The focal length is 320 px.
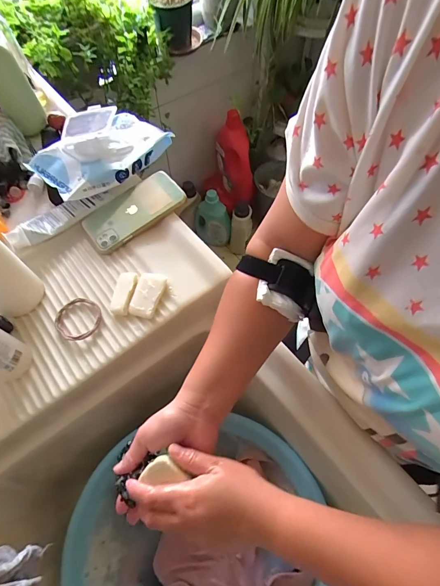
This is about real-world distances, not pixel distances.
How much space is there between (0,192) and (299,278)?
47.5cm

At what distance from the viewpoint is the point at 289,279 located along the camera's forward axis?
0.34m

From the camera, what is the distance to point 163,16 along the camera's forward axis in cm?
108.1

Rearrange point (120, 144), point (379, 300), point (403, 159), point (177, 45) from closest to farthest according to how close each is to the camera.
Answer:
point (403, 159)
point (379, 300)
point (120, 144)
point (177, 45)

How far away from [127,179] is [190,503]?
1.459 ft

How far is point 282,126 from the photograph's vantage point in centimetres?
152.6

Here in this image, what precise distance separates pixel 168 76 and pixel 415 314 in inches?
49.52

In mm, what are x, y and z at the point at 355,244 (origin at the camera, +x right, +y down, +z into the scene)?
(98, -34, 235)

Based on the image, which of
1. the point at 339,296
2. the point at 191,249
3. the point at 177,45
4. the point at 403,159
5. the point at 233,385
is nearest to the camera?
the point at 403,159

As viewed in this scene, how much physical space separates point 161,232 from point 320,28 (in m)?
1.17

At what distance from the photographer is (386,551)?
233mm

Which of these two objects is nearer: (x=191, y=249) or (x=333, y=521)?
(x=333, y=521)

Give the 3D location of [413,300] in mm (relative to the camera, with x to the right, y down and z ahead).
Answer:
(130, 6, 216)

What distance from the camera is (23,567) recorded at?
245mm

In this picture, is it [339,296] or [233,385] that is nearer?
[339,296]

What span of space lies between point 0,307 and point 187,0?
121.5 centimetres

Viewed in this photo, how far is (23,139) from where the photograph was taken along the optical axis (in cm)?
56.7

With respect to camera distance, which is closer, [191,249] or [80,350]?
[80,350]

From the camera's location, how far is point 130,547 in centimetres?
40.9

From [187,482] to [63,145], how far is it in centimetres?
49.5

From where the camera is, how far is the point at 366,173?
0.23 meters

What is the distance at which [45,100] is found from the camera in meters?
0.64

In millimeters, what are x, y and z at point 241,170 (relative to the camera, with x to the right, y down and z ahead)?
(93, -527, 1432)
